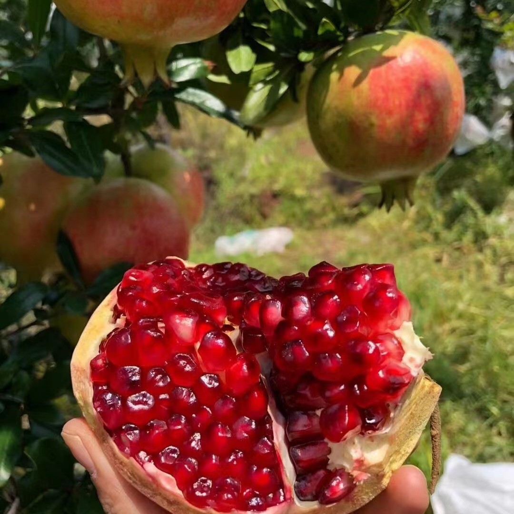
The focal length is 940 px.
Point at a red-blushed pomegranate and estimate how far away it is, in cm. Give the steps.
Pixel: (387, 110)
Edges: (350, 178), (424, 36)
Size in pixels = sqrt((424 - 350)^2 + (178 - 36)^2) = 160 px
Physical size: about 8.1 cm
Depth = focal length * physical size / size in pixels = 940 * 8.1 / 160 = 47.6 cm
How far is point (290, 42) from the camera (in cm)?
47.0
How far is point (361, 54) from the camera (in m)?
0.47
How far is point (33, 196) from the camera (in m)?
0.49
